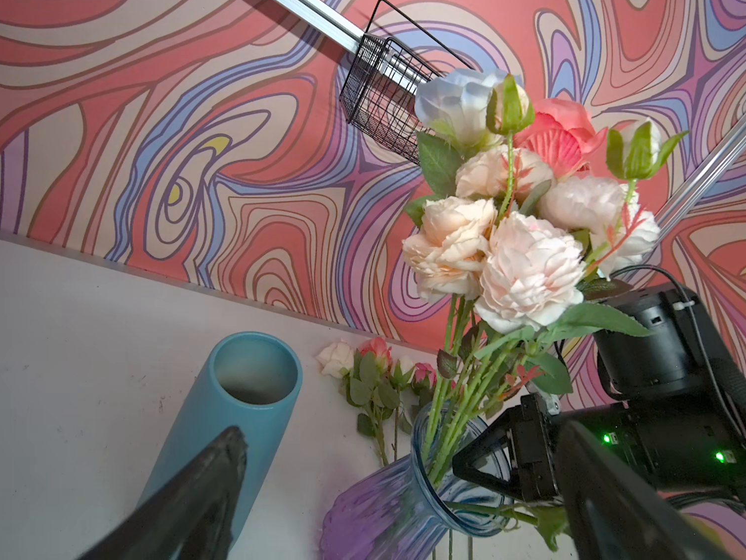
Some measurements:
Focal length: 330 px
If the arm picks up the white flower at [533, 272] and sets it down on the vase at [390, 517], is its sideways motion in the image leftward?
yes
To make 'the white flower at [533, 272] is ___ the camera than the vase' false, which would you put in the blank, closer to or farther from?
farther from
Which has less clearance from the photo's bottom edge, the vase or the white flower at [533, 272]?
the vase
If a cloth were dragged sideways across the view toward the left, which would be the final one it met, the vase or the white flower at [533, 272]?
the vase
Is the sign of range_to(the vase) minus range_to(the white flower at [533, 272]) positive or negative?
positive
